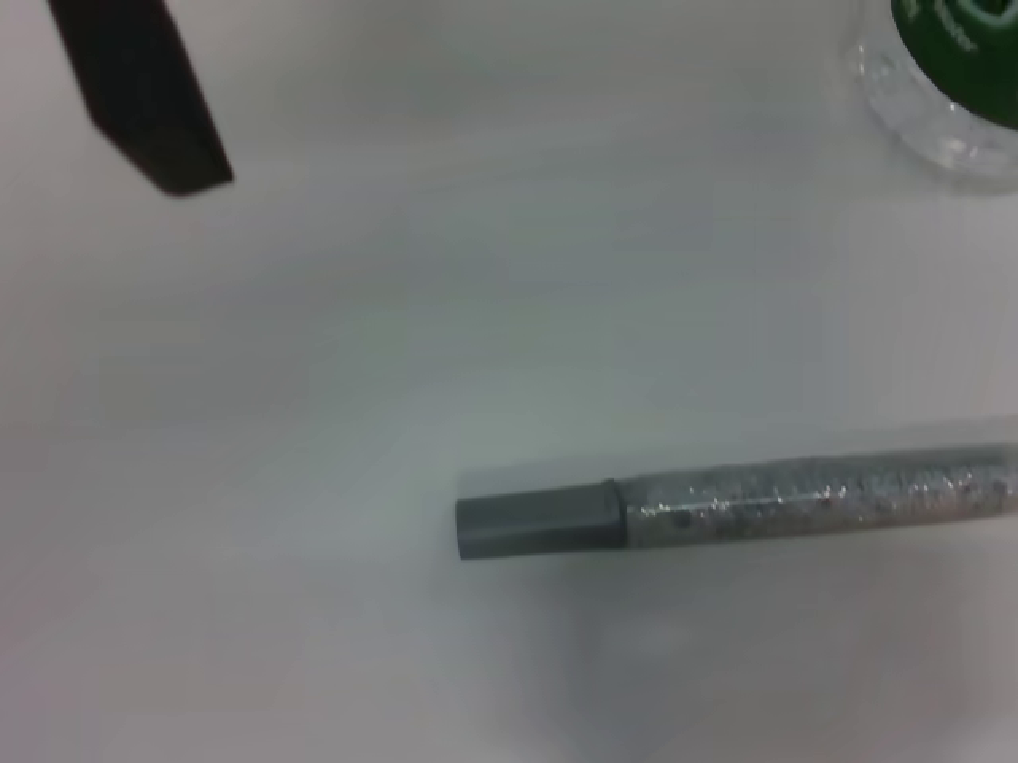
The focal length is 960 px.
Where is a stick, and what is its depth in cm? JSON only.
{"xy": [748, 501], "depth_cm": 18.8}
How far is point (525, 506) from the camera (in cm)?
18.8
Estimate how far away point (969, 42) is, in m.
0.172
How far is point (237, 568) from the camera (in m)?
0.192
